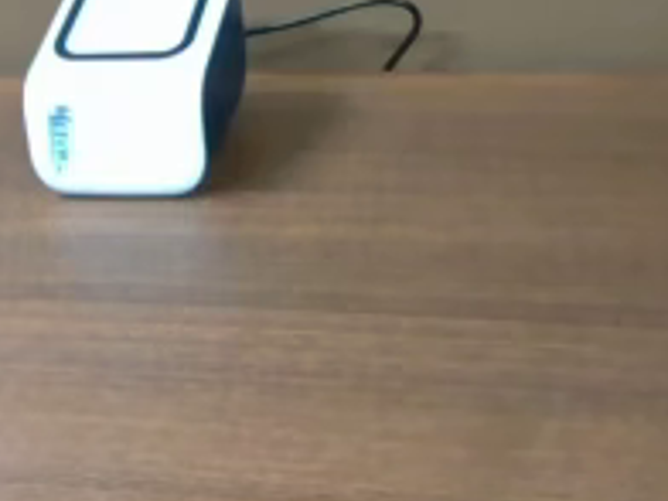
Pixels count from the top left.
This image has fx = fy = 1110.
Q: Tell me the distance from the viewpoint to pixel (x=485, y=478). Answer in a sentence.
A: The estimated depth of pixel (x=485, y=478) from the camera is 36.0 cm.
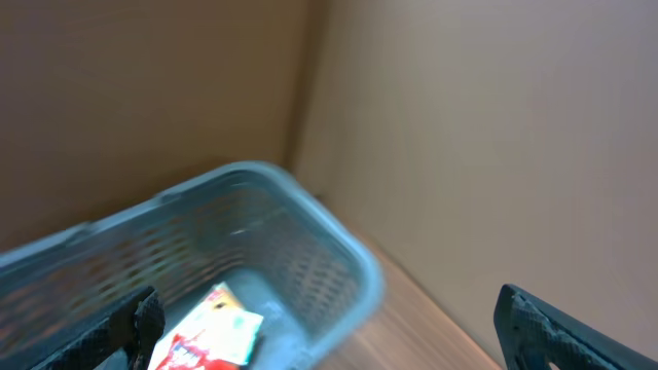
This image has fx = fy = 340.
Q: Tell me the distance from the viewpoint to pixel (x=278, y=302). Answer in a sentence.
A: The estimated depth of pixel (x=278, y=302) from the camera is 63.7 cm.
